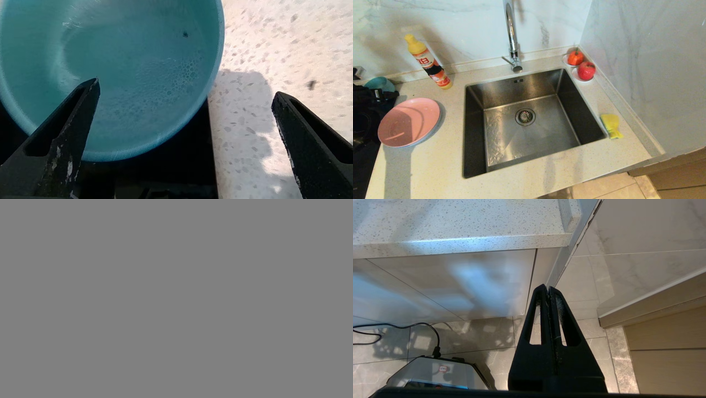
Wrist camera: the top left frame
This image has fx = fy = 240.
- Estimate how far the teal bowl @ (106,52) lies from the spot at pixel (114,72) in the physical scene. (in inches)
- 0.7 inches
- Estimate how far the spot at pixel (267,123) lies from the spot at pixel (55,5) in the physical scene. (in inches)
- 6.5 inches
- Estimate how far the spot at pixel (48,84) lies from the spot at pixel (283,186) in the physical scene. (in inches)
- 6.7 inches
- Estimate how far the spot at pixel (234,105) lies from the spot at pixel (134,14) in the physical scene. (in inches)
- 3.7 inches
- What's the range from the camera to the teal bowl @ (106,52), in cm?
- 16.8 centimeters
